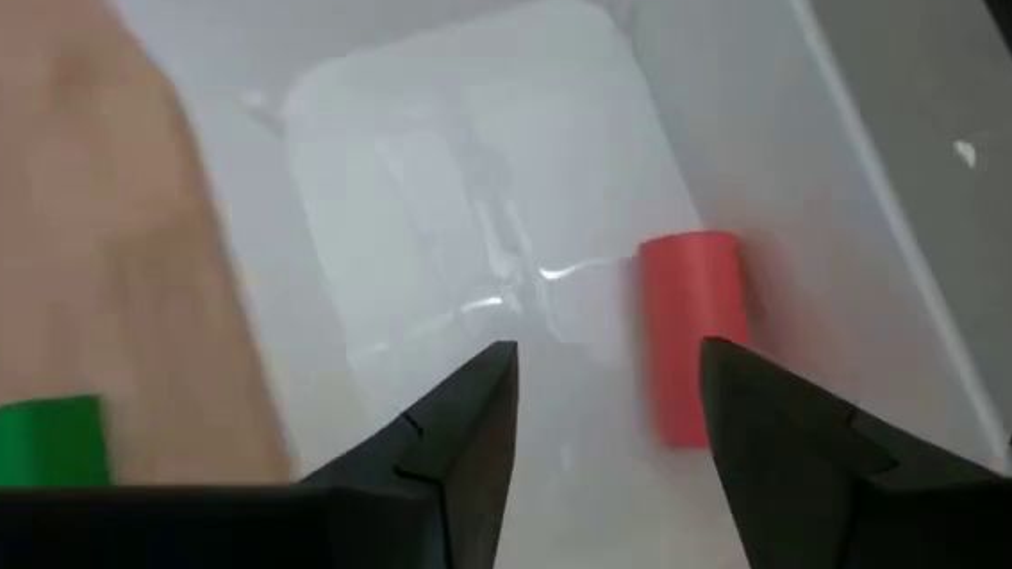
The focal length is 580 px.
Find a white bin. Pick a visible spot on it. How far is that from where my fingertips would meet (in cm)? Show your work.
Where the fingertips would meet: pixel (603, 366), depth ~ 10.9 cm
White bin: pixel (441, 211), depth ~ 18.8 cm
Ahead = object depth - fingertip depth = 18.8 - 10.9 = 7.9 cm
Right of the fingertips ~ -4.5 cm
Down from the fingertips ~ -3.7 cm
Distance = sqrt(ahead**2 + right**2 + down**2) = sqrt(7.9**2 + (-4.5)**2 + (-3.7)**2) = 9.8 cm
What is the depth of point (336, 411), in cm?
17.7
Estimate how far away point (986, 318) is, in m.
0.201
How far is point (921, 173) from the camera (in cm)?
20.8
